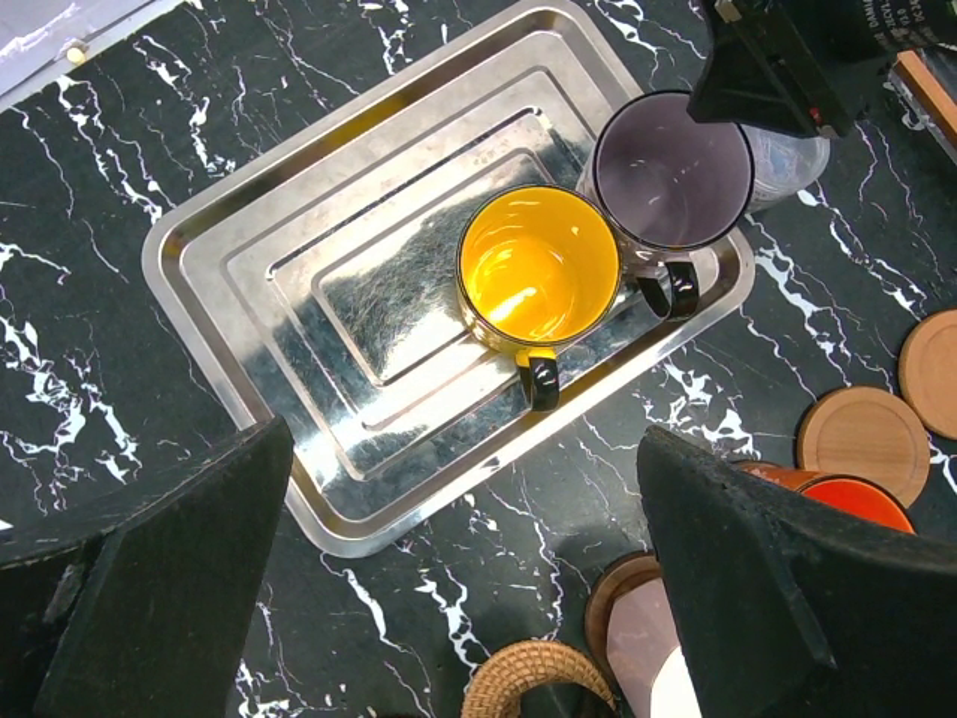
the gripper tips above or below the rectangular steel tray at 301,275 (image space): below
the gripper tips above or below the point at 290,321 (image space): below
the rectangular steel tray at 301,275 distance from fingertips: 28 centimeters
